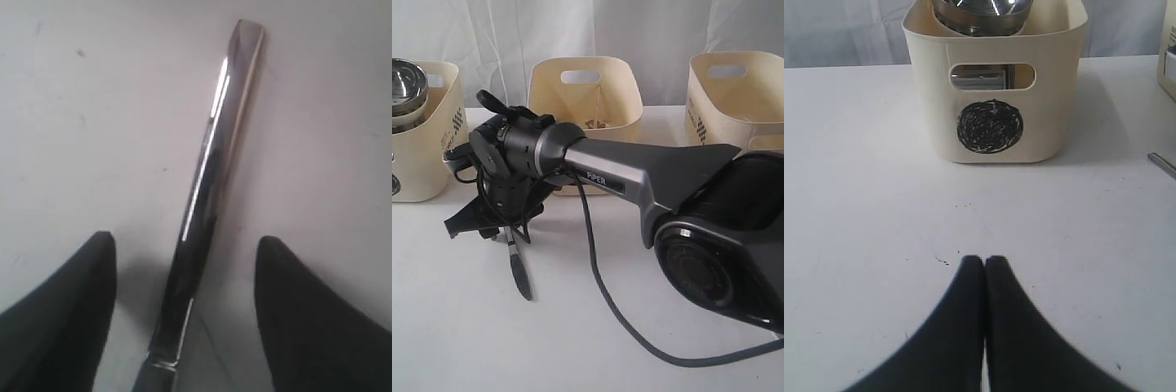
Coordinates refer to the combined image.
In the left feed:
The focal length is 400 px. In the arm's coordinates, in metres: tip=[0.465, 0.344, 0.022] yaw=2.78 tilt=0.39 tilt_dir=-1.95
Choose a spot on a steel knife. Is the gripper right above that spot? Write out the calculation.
Steel knife: at (213, 146)
Going straight down, the gripper lands at: (188, 276)
Offset right in the image ≈ 0.008 m
Offset up in the image ≈ 0.044 m
Image right, in the arm's axes = (cos(yaw), sin(yaw)) = (cos(2.78), sin(2.78)) = (-0.935, 0.354)
Image up, in the arm's axes = (-sin(yaw), cos(yaw)) = (-0.354, -0.935)
Move = offset right * image right + offset up * image up = 0.008 * (-0.935, 0.354) + 0.044 * (-0.354, -0.935) = (-0.023, -0.038) m
Goal = tip + move = (0.465, 0.344) + (-0.023, -0.038) = (0.442, 0.306) m
Length of the move = sqrt((-0.023)^2 + (-0.038)^2) = 0.044 m
Lined up (within 0.02 m)? 0.044 >= 0.02, so no
